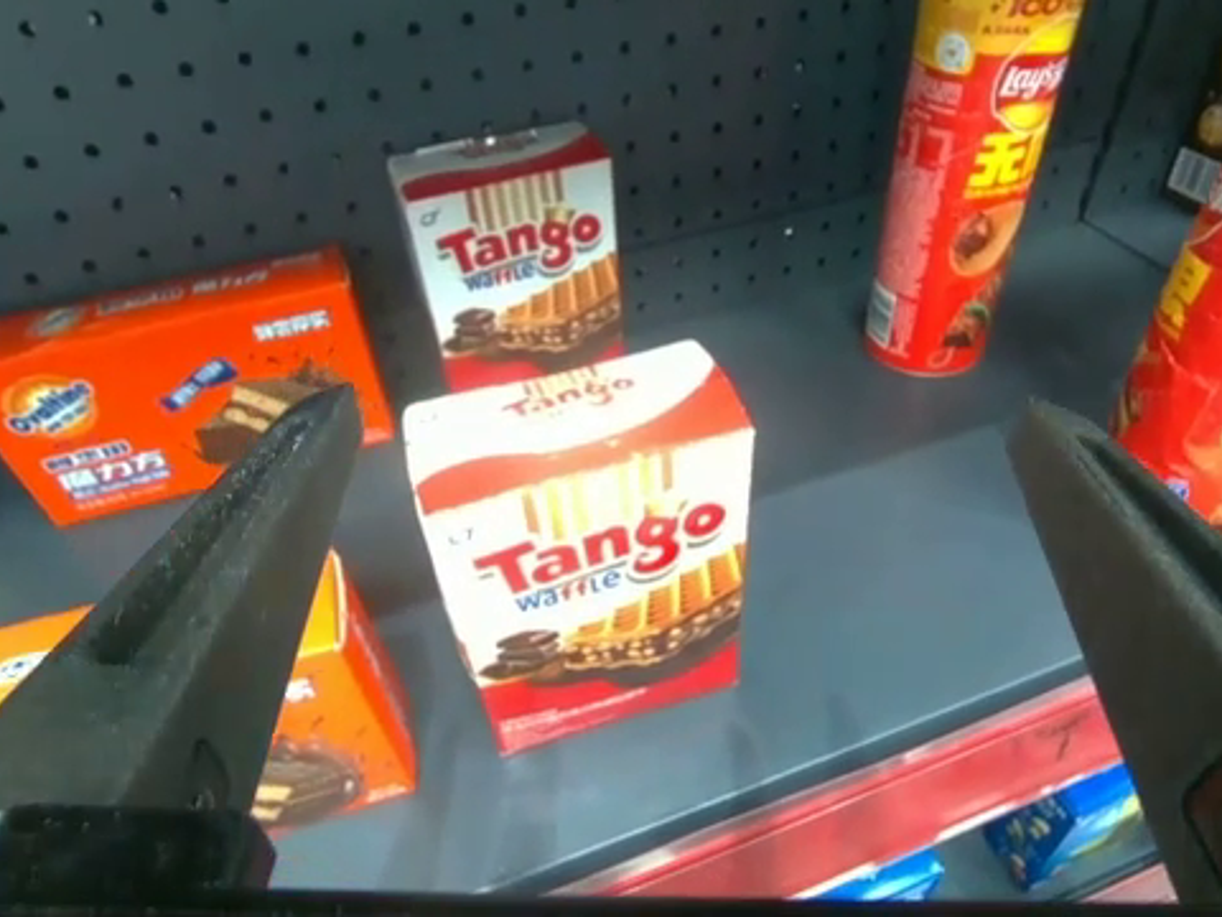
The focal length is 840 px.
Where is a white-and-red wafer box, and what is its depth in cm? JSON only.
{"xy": [581, 462], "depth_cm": 23.4}
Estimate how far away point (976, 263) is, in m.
0.427
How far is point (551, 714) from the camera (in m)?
0.308
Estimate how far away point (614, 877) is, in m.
0.287
